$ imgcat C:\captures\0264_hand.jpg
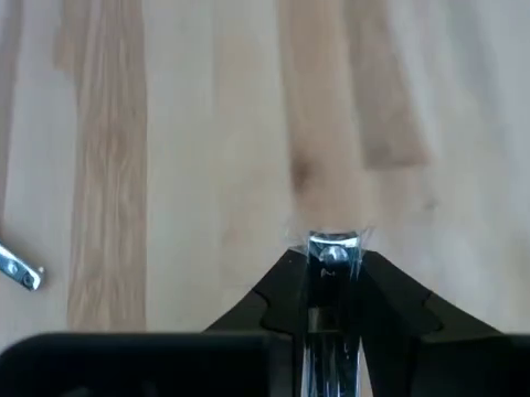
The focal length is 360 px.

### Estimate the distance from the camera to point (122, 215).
around 9 inches

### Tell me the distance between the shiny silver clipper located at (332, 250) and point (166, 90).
around 7 inches

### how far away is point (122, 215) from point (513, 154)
around 9 inches

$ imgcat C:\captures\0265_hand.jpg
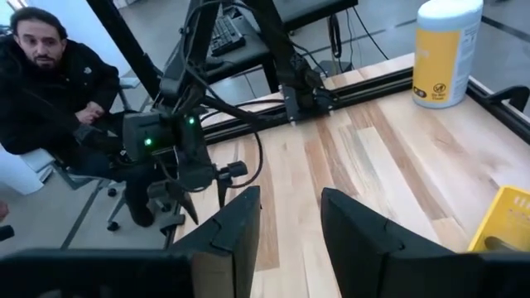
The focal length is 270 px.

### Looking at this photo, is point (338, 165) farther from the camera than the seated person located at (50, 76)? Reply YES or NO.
NO

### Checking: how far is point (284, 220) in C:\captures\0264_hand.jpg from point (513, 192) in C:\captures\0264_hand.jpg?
around 5 inches

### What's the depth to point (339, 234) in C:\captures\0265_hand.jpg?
around 3 inches

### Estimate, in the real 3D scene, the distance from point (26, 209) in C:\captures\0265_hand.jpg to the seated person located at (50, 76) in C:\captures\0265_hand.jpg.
around 75 inches

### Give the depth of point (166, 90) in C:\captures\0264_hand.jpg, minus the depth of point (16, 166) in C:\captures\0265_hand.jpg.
-92 inches

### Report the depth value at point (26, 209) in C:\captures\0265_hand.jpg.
around 98 inches

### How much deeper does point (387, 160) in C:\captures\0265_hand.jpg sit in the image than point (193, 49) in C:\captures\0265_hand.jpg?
around 5 inches

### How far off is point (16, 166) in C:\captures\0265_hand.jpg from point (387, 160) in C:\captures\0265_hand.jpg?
around 131 inches

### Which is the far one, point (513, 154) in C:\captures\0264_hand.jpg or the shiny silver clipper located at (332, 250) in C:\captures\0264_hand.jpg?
point (513, 154) in C:\captures\0264_hand.jpg

